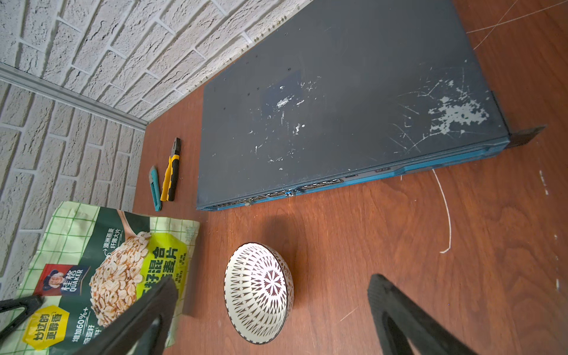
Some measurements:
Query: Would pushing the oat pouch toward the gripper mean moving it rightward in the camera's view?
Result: yes
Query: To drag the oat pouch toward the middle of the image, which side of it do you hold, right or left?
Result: right
